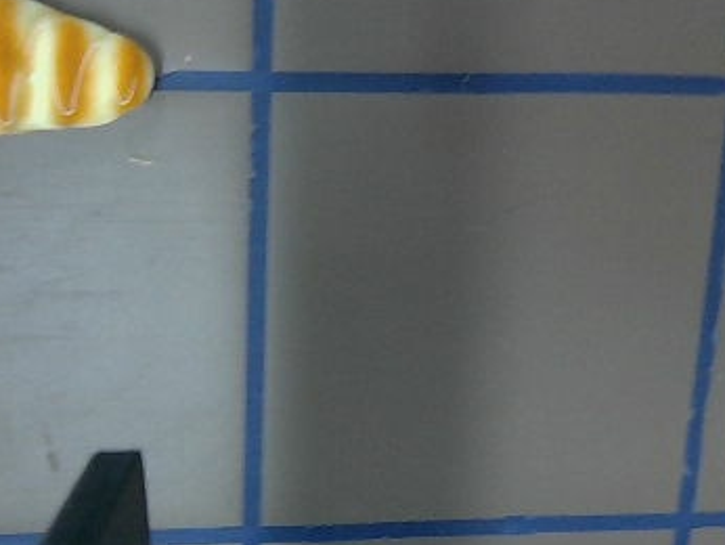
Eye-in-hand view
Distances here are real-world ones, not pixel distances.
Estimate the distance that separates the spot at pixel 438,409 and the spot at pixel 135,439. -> about 158 mm
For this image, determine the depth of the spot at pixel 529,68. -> about 478 mm
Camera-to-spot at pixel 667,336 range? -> about 521 mm
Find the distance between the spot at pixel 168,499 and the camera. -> about 520 mm
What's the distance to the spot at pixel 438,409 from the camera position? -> about 520 mm
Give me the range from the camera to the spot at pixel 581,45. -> about 477 mm
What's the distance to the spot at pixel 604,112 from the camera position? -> about 487 mm
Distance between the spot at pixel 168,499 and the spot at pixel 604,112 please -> about 300 mm
